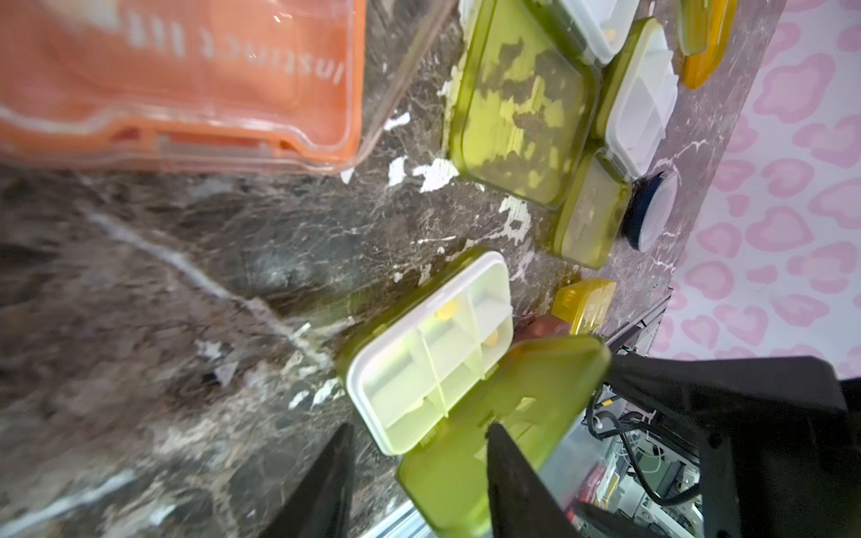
the white divided pillbox tray at pixel (417, 368) overall length: 0.091 m.
